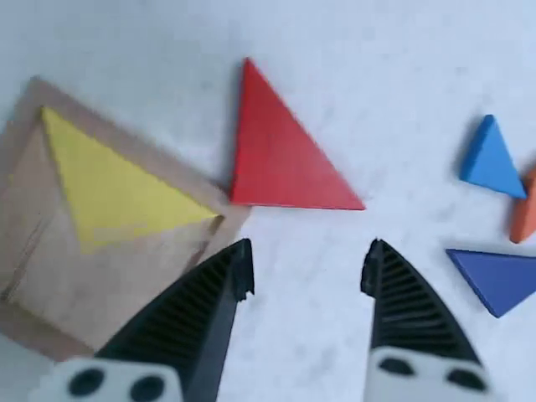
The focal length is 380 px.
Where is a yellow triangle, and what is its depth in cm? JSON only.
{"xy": [120, 203], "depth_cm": 20.7}
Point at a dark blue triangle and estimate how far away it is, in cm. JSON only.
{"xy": [501, 280], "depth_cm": 22.1}
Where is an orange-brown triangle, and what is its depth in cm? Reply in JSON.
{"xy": [523, 219], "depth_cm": 21.7}
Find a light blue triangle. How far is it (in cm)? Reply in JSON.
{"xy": [488, 167], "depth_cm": 21.2}
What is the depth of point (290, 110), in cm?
20.5
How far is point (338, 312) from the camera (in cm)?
22.5
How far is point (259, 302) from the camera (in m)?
0.224
